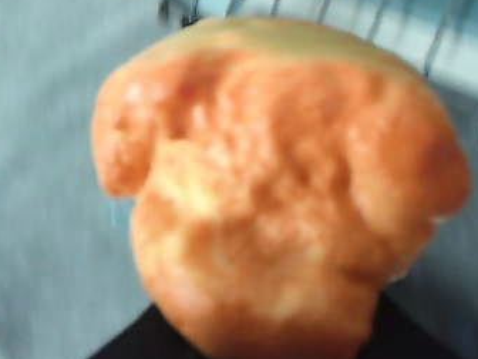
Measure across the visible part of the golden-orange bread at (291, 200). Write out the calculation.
Actual size ≈ 4.4 cm
Endpoints: (111, 76), (398, 274)
Size in the image = sqrt((398 - 111)^2 + (274 - 76)^2) = 349 px
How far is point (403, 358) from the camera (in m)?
0.076
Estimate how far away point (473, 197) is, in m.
0.254
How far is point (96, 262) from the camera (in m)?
0.391
